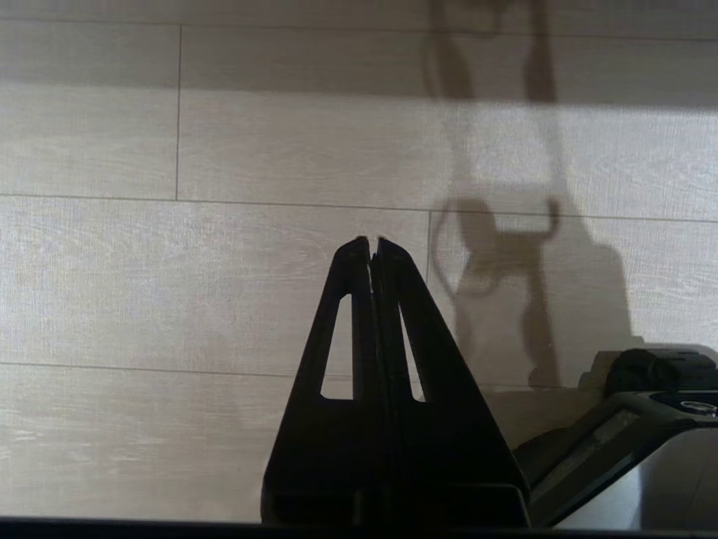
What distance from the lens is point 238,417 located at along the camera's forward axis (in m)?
0.56

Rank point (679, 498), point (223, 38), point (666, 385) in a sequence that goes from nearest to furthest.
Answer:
point (679, 498) < point (666, 385) < point (223, 38)

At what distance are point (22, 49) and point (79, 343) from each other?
0.34 m

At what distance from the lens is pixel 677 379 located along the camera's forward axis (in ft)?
1.46

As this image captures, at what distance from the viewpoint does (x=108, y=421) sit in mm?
555

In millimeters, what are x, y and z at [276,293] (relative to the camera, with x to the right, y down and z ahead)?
(-95, 27, 553)

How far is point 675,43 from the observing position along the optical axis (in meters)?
0.55

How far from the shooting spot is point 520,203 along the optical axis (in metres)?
0.56

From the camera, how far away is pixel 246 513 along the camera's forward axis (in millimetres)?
567

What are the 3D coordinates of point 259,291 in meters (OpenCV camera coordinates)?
(-0.115, 0.025, 0.552)

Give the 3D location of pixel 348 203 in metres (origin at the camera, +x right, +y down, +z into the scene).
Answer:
(-0.012, -0.075, 0.551)

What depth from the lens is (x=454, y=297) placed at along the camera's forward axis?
1.847ft

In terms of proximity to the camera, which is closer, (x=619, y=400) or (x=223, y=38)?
(x=619, y=400)

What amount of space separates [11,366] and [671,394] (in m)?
0.67

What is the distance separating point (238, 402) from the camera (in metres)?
0.56

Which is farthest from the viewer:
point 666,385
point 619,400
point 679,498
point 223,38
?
point 223,38

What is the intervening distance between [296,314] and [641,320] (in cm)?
39.3

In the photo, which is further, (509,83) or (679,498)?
(509,83)

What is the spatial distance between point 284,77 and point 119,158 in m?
0.21

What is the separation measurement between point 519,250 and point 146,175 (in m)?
0.43

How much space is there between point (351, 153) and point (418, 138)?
7.6 cm

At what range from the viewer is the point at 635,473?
0.33 metres

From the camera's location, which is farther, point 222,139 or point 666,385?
point 222,139
